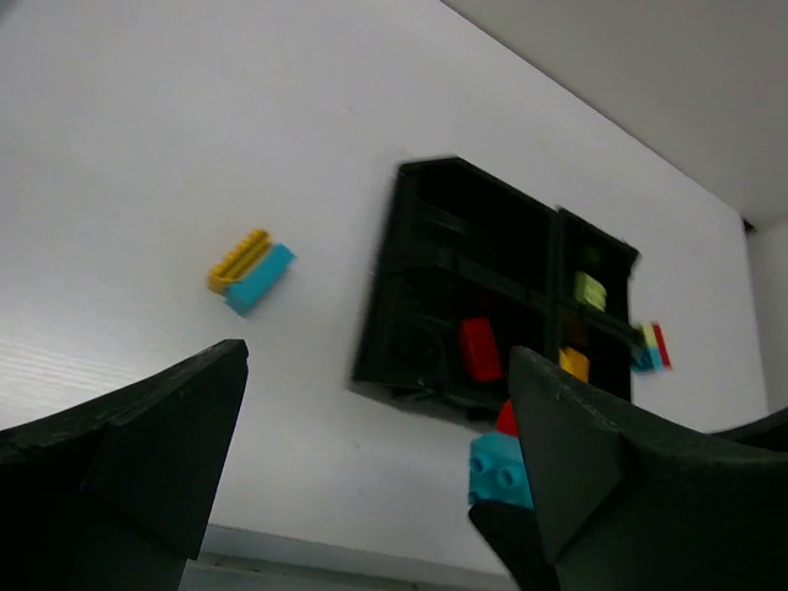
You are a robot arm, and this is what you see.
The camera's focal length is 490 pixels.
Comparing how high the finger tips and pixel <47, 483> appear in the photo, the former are higher.
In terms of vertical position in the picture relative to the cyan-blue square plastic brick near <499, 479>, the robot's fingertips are further up.
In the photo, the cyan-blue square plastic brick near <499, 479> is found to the right of the gripper.
